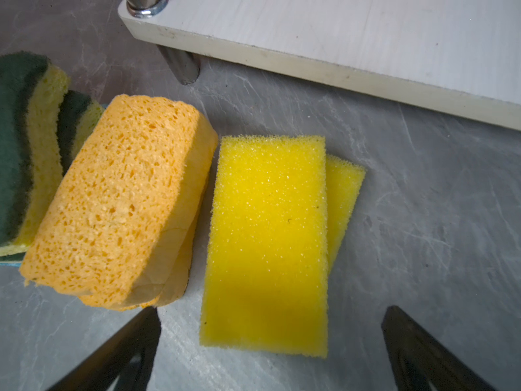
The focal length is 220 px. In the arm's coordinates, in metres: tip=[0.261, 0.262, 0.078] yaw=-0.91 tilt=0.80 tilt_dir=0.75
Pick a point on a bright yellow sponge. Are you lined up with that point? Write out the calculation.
Bright yellow sponge: pixel (265, 299)
Going straight down, the gripper lands at: (275, 309)
Error right in the picture: about -0.006 m
Error up in the picture: about 0.004 m
Picture right, in the arm's axes = (cos(yaw), sin(yaw)) = (cos(-0.91), sin(-0.91)) = (0.614, -0.790)
Picture up, in the arm's axes = (-sin(yaw), cos(yaw)) = (0.790, 0.614)
Move = error right * picture right + error up * picture up = -0.006 * (0.614, -0.790) + 0.004 * (0.790, 0.614) = (-0.001, 0.007) m
New position = tip + move = (0.261, 0.262) + (-0.001, 0.007) = (0.260, 0.269) m
Length of the move = sqrt((-0.001)^2 + 0.007^2) = 0.007 m
Lined up (within 0.02 m)? 0.007 < 0.02, so yes
